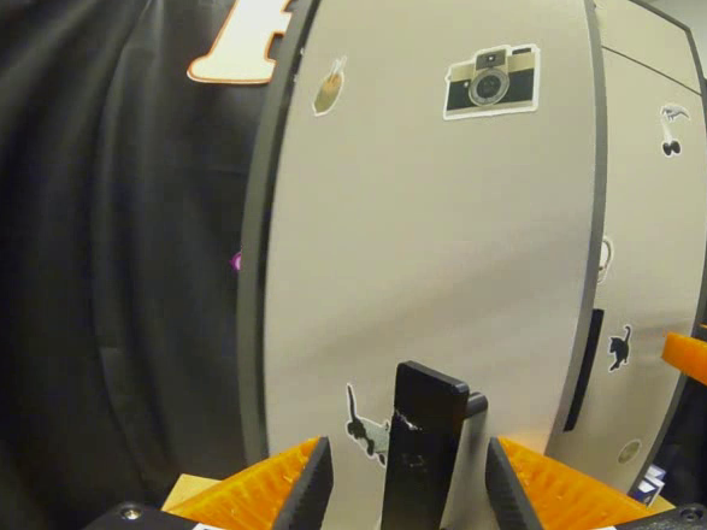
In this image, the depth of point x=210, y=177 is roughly 62.5 centimeters.
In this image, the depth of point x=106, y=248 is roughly 56.7 centimeters.
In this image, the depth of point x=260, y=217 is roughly 27.8 centimeters.
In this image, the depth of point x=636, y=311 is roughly 31.1 centimeters.
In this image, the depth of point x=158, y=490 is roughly 63.8 centimeters.
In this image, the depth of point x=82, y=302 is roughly 51.5 centimeters.
